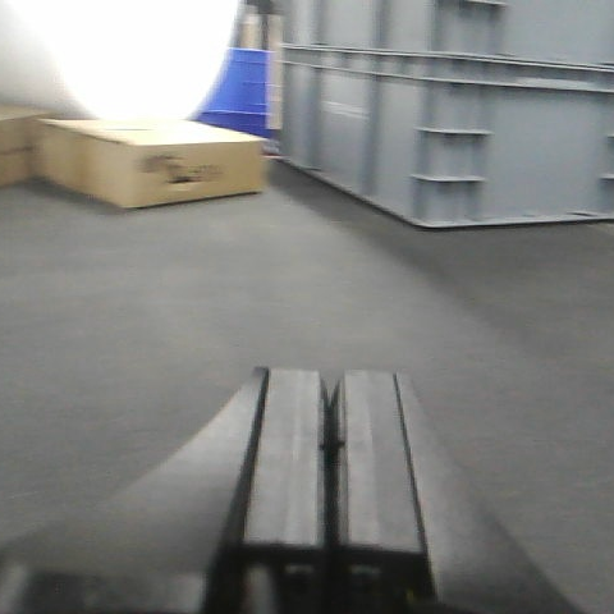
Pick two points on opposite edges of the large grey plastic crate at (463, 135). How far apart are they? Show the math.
Actual size ≈ 22.3 cm
Edge pixels: (459, 225), (468, 56)
Size in pixels = √((468 - 459)² + (225 - 56)²) = 169 px
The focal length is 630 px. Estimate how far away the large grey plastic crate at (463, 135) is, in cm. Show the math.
Depth = focal length × actual size / size in pixels = 630 × 22.3 / 169 = 83.1 cm
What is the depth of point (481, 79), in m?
0.809
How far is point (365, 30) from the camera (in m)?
0.940
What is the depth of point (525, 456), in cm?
38.9
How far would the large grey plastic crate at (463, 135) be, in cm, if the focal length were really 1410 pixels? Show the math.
Depth = focal length × actual size / size in pixels = 1410 × 22.3 / 169 = 186.1 cm
